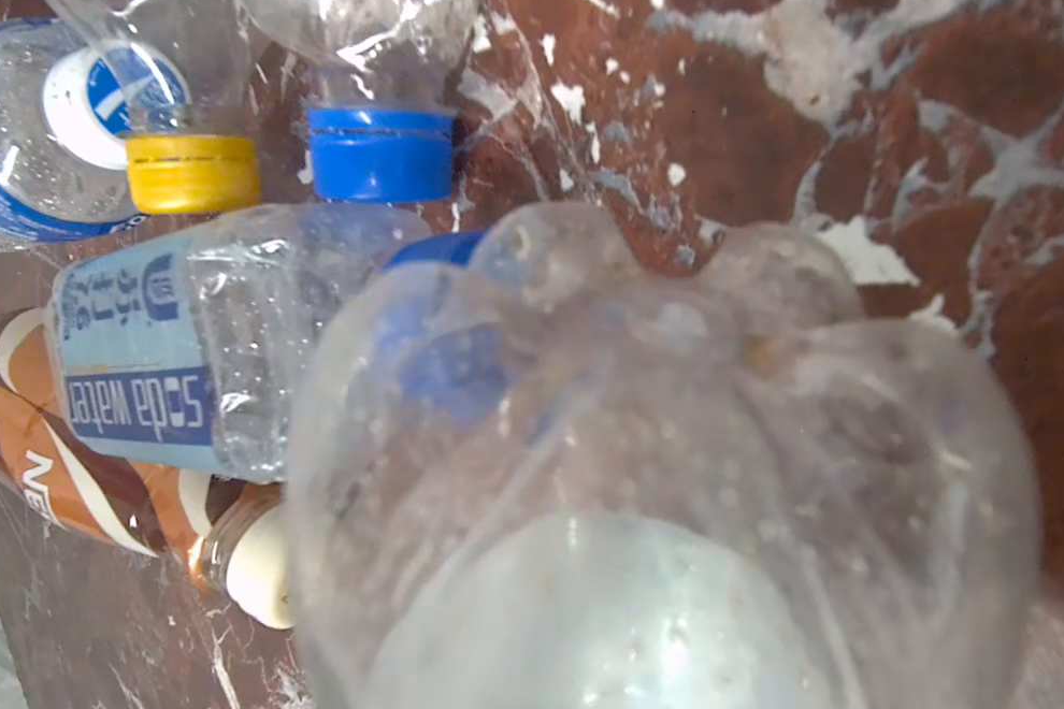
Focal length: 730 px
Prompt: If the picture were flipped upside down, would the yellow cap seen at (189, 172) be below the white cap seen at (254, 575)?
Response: yes

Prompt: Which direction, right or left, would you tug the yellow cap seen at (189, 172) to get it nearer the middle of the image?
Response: right

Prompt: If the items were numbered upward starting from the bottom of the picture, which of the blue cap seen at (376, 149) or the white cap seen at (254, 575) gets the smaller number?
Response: the white cap

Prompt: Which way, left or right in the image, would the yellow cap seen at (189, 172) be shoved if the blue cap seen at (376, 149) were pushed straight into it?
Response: left

